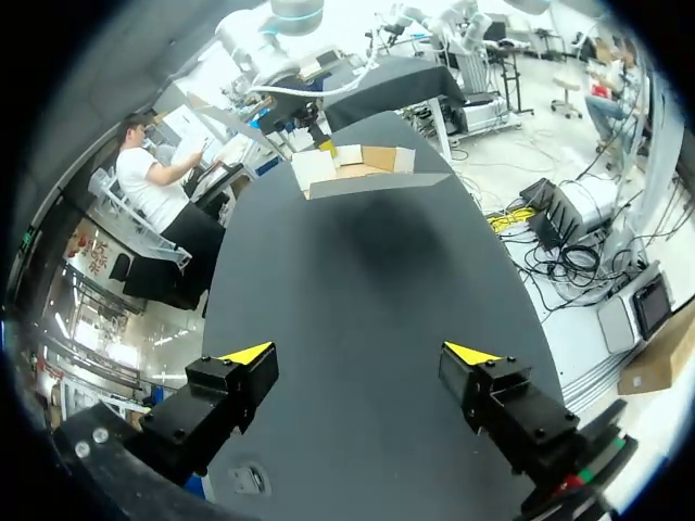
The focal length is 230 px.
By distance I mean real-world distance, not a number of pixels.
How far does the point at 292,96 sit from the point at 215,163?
1.602 m

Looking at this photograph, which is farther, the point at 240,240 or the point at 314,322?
the point at 240,240

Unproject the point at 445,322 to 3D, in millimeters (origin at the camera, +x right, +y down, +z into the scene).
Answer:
(117, 73, 285)

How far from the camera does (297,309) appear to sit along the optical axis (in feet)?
1.323

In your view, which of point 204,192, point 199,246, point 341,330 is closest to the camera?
point 341,330

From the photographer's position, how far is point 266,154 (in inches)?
124.96

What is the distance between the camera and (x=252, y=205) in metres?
0.709

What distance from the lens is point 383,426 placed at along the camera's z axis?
0.249 meters

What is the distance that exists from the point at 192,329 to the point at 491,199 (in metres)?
2.750

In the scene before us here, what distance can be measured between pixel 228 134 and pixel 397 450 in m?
4.834

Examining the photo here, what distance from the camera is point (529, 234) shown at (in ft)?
2.934

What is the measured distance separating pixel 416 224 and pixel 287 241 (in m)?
0.297

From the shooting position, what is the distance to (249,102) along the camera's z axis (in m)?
3.172

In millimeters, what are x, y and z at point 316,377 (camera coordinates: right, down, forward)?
(-65, 169, 324)

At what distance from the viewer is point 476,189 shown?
1.237m

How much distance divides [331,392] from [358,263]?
0.218 m

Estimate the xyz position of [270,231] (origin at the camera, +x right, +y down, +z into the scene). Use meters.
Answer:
(-0.230, -0.097, 0.569)

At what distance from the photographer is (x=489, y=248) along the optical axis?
0.303 m

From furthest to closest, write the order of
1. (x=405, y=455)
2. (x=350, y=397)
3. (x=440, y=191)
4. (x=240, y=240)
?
(x=240, y=240)
(x=440, y=191)
(x=350, y=397)
(x=405, y=455)

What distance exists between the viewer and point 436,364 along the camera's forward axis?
26.4cm

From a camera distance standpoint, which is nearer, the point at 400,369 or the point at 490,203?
the point at 400,369

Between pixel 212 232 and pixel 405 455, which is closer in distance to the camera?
pixel 405 455

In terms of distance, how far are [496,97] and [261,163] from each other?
3210 millimetres
